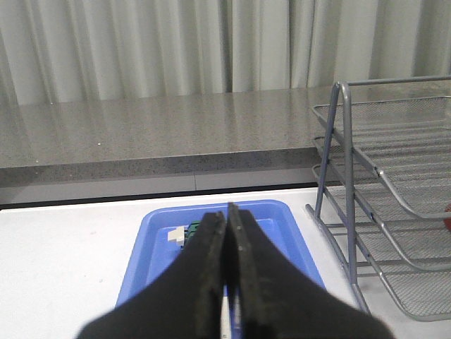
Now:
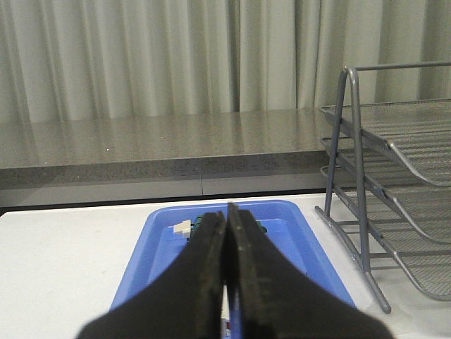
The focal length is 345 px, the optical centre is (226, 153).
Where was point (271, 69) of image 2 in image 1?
[264, 49]
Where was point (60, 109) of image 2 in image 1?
[48, 91]
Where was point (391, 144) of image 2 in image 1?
[380, 172]
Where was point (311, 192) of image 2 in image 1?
[302, 186]
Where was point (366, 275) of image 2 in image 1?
[352, 286]
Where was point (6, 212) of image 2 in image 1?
[1, 211]
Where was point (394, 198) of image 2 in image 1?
[381, 224]
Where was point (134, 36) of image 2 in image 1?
[122, 14]
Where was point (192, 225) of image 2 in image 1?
[186, 232]
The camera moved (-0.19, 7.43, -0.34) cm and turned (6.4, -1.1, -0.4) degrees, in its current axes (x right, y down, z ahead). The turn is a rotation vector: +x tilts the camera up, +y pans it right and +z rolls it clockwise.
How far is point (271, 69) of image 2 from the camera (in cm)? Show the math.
In image 1: (264, 49)
Lens distortion: small
With the camera's turn undone = (264, 49) rotated by (-6.4, 1.1, 0.4) degrees = (270, 90)
Parallax in y = 90 − 69 = 21 px
Pixels from centre = 90 − 153 = -63 px
Depth = (focal length × move down − pixels from centre × move ahead) ÷ parallax = (345 × 7.43 − (-63) × (-0.34)) ÷ 21 = (2563.35 − 21.42) ÷ 21 = 2541.93 ÷ 21 = 121.0 cm
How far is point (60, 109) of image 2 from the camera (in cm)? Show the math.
In image 1: (48, 91)
Lens distortion: small
With the camera's turn undone = (48, 91) rotated by (-6.4, 1.1, 0.4) degrees = (59, 129)
Parallax in y = 129 − 109 = 20 px
Pixels from centre = 129 − 153 = -24 px
Depth = (focal length × move down − pixels from centre × move ahead) ÷ parallax = (345 × 7.43 − (-24) × (-0.34)) ÷ 20 = (2563.35 − 8.16) ÷ 20 = 2555.19 ÷ 20 = 127.8 cm
